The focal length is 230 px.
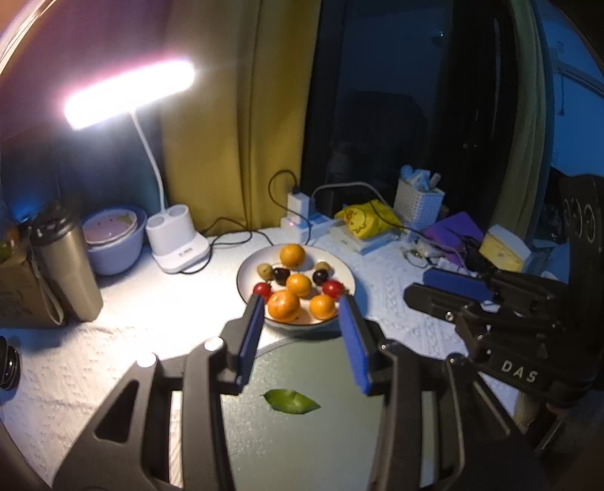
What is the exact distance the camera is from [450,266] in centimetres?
40.5

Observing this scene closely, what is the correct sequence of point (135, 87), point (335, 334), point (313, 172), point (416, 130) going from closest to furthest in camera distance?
point (135, 87)
point (335, 334)
point (313, 172)
point (416, 130)

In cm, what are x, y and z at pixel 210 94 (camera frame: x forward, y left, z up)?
(28.3, 13.8, 23.1)

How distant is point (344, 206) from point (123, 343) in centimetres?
49.8

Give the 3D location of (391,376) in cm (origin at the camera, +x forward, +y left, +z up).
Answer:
(6.4, -3.1, -4.4)

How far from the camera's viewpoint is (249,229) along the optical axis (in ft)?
1.632

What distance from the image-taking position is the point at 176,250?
1.256ft

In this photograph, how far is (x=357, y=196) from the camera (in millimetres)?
529

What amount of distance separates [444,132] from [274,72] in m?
0.798

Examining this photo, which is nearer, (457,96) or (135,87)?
(135,87)

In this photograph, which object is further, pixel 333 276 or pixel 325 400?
pixel 333 276

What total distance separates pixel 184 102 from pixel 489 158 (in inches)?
43.95

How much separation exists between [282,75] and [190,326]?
0.415 metres

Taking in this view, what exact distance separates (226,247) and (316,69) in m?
0.431

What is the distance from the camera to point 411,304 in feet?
0.462

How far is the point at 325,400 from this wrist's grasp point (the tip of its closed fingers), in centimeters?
16.0

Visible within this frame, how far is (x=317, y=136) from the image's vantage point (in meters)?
0.494

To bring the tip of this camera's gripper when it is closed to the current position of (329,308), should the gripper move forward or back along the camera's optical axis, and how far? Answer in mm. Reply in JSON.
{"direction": "forward", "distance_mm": 162}

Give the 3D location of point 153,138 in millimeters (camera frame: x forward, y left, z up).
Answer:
(307, 251, 181)

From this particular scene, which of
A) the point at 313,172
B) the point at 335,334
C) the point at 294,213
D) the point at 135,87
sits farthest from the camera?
the point at 313,172

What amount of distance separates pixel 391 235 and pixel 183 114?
0.486 m

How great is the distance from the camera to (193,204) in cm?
41.4

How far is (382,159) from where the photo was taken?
25.43 inches

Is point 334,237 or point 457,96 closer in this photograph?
point 334,237

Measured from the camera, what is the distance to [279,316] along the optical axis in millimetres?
276

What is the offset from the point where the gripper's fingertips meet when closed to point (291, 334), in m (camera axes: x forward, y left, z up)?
(0.158, 0.011, -0.085)

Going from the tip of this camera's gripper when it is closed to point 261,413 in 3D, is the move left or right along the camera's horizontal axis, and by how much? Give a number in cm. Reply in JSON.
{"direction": "left", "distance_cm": 4.0}
